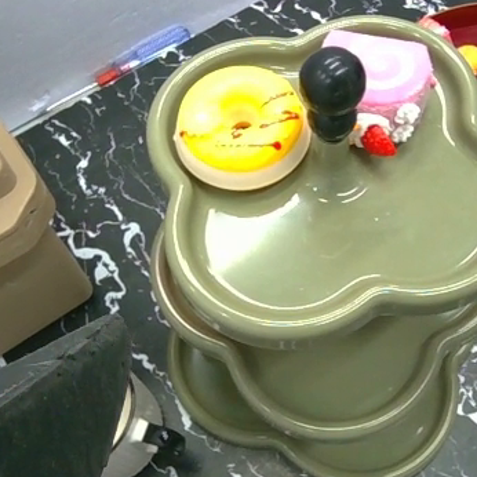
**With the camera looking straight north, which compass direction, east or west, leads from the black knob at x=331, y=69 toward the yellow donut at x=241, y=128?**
west

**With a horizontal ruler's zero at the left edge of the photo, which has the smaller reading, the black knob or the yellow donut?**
the yellow donut

